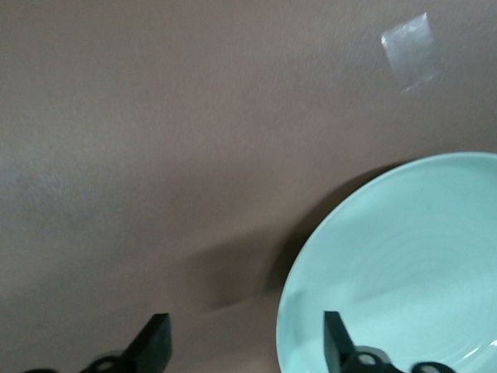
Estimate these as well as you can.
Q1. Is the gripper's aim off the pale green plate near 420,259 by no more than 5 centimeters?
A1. no

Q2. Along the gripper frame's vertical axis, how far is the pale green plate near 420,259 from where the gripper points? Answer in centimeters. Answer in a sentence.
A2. The up/down move of the end effector in its own frame that lines it up with the pale green plate near 420,259 is 2.9 centimeters up.

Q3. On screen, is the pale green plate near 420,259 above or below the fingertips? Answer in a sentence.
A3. In the photo, the pale green plate near 420,259 is above the fingertips.

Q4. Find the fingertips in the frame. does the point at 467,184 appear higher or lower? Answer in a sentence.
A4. The point at 467,184 is higher in the frame.

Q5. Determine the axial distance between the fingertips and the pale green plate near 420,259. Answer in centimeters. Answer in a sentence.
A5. In the gripper's forward direction, the gap from the tips to the pale green plate near 420,259 measures 2.0 centimeters.

